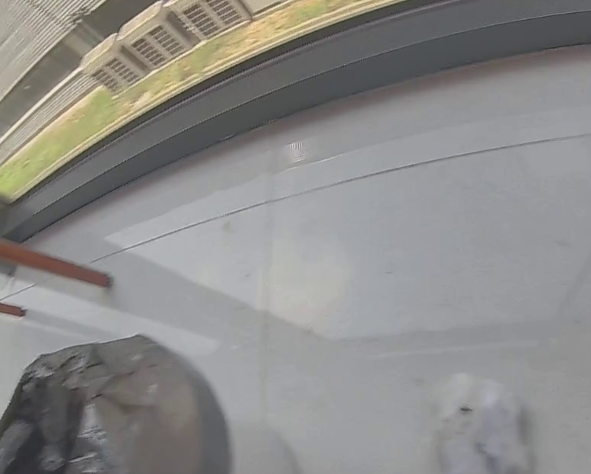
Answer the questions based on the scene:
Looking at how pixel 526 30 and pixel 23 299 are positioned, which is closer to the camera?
pixel 526 30

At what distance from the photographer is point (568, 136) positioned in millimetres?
374

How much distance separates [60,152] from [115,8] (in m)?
0.368

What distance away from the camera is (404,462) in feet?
1.027

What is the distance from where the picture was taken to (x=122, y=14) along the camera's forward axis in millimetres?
524

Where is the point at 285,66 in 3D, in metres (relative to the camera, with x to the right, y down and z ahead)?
(-0.015, -0.239, 0.555)

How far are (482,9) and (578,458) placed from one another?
1.625ft

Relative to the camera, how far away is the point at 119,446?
17.9 cm

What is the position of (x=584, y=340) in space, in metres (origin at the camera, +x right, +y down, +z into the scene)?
(0.255, 0.077, 0.288)

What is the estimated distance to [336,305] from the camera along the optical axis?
417 mm

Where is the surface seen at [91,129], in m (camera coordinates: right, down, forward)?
(-0.382, -0.217, 0.720)

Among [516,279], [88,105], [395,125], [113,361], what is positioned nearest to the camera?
[113,361]

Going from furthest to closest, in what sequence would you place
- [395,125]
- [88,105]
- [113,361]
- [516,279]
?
[88,105] → [395,125] → [516,279] → [113,361]

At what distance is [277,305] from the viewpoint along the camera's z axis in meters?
0.452

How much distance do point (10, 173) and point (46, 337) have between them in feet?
1.310

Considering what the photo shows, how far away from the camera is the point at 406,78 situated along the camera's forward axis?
1.662ft

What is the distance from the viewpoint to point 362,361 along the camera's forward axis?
376mm

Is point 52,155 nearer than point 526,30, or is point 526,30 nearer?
point 526,30

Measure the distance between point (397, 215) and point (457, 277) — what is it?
98mm

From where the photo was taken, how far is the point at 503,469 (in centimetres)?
24.8

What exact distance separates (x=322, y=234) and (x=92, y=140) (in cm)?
54.0

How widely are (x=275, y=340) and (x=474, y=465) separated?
25.3cm

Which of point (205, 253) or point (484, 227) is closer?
point (484, 227)
